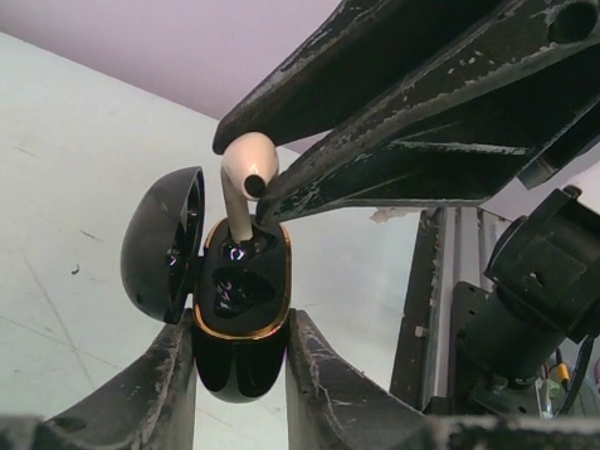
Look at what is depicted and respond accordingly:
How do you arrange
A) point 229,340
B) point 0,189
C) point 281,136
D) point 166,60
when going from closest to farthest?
point 229,340 → point 281,136 → point 0,189 → point 166,60

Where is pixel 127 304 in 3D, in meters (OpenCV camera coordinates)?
(-0.126, 0.059, 0.384)

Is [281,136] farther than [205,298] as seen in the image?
Yes

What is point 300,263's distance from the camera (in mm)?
501

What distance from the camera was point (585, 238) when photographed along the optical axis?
374 mm

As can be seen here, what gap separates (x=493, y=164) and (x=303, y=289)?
321 millimetres

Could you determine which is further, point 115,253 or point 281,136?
point 115,253

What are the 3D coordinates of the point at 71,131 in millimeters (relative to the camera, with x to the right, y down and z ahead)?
(-245, -100, 564)

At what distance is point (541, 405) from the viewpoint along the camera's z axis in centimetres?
43.4

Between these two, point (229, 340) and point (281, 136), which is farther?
point (281, 136)

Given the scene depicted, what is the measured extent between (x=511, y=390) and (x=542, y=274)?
4.33 inches

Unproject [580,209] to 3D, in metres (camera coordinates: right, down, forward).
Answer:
(0.186, -0.010, 0.377)

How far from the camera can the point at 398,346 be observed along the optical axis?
0.457m

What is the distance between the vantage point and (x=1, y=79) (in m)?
0.609

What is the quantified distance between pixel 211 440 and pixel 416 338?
228 millimetres

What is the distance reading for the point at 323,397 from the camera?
0.087 meters

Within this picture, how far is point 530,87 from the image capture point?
0.146 metres

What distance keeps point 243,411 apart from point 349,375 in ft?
0.863

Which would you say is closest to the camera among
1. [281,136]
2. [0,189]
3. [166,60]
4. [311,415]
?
[311,415]

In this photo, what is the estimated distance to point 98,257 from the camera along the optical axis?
416 millimetres

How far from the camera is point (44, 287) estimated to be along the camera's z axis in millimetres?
370

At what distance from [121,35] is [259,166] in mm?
699

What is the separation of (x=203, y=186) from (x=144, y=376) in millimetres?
58
